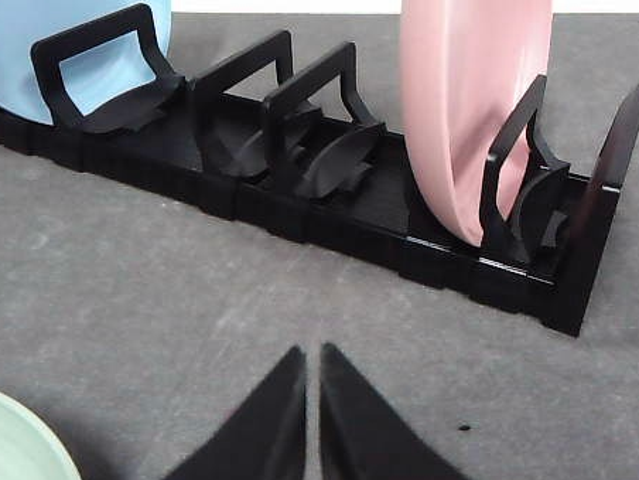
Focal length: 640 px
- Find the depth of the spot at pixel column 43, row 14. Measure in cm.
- Maybe 43.0 cm.
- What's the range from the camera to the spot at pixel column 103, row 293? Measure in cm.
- Roughly 31.6 cm.
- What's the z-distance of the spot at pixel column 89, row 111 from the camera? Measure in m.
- Roughly 0.432 m.
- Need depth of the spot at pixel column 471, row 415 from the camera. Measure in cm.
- Roughly 26.1 cm from the viewpoint.
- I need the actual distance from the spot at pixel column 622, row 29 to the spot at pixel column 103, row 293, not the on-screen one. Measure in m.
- They're about 0.577 m apart.
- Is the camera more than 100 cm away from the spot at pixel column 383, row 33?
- No.
